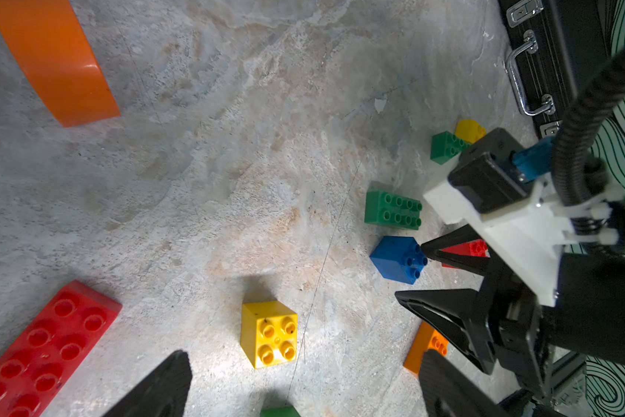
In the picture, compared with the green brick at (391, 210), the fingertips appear lower.
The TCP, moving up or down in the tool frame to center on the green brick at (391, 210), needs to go 24 mm down.
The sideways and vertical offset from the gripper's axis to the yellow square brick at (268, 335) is 25 mm to the left and 56 mm down.
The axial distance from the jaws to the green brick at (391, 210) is 174 mm.
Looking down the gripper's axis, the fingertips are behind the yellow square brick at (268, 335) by 56 mm.
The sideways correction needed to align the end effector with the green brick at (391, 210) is 92 mm to the right.
